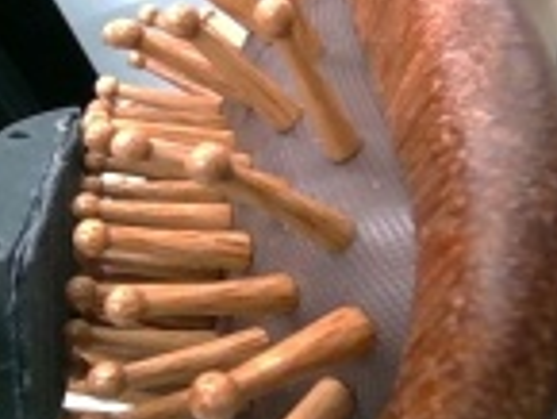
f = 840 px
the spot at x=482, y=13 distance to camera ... 3.2 inches
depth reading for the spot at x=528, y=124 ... 2.9 inches
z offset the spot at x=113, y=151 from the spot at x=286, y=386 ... 1.1 inches
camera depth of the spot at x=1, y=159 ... 4.3 inches
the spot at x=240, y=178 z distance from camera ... 3.7 inches
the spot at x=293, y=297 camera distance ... 3.9 inches
